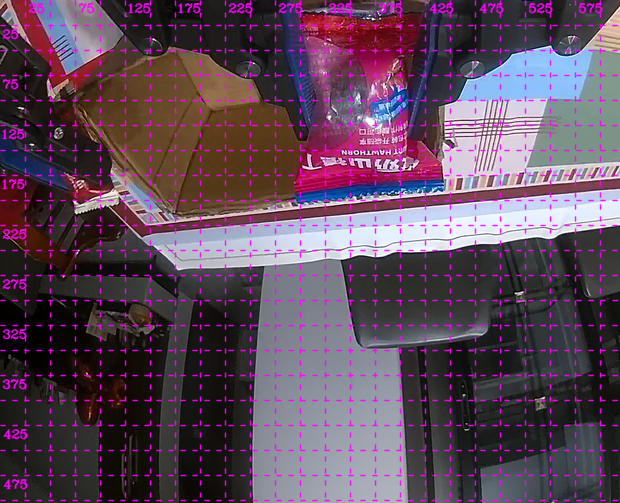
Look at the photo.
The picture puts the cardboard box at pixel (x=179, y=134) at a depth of 29.3cm.
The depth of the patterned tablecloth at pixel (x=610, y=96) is 25.2cm.
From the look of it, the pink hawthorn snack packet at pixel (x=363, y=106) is 9.5cm from the camera.
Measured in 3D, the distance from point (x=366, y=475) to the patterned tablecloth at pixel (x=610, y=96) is 129.3cm.
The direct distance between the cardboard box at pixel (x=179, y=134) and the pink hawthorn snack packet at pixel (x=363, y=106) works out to 25.5cm.
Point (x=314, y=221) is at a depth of 53.6cm.
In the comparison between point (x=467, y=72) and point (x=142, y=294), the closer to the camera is point (x=467, y=72).
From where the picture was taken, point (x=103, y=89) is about 19.0cm away.
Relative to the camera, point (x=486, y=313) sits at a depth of 77.2cm.
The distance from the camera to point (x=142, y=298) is 207.8cm.
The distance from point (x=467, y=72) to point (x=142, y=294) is 238.7cm.
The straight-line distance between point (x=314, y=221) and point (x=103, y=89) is 39.0cm.
